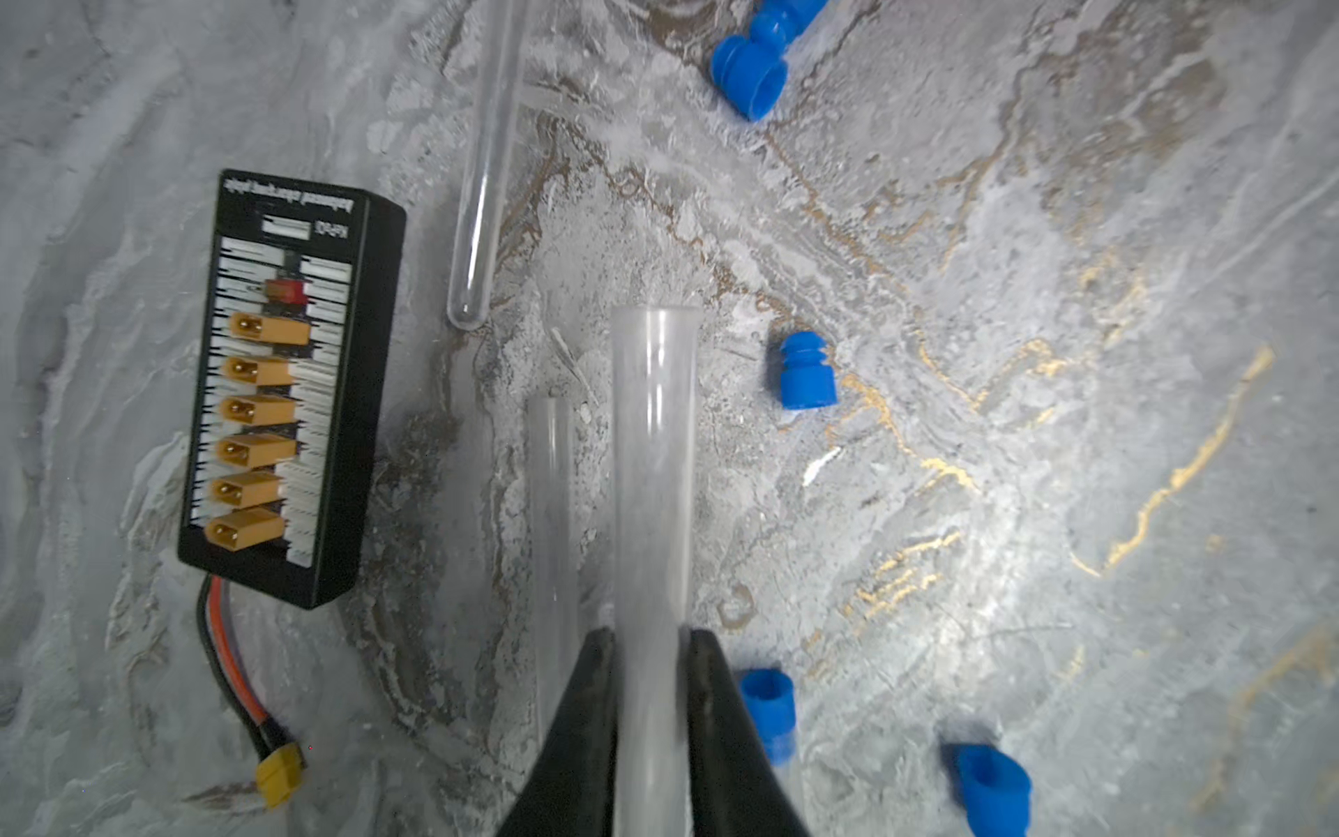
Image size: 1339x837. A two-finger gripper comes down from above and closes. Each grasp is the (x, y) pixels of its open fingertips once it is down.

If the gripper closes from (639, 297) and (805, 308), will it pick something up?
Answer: No

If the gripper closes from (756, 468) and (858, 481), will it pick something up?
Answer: No

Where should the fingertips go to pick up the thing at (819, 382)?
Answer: [[747, 371], [870, 370]]

